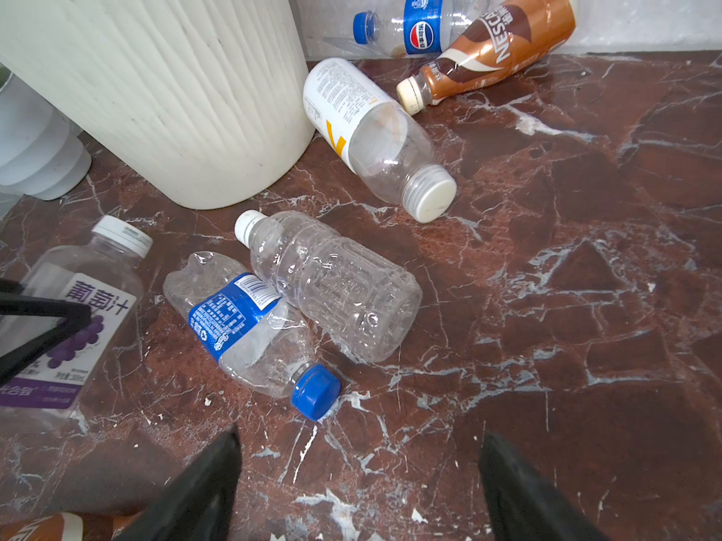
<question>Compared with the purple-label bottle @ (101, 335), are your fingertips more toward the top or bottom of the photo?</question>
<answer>bottom</answer>
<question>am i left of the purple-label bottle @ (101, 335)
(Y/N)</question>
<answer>N</answer>
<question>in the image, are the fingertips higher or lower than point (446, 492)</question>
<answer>higher</answer>
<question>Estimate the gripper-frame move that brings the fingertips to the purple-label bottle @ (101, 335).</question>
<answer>18.9 centimetres to the left / 5.5 centimetres down / 12.5 centimetres forward</answer>
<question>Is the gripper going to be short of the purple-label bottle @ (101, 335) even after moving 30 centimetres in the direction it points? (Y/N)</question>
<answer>N</answer>
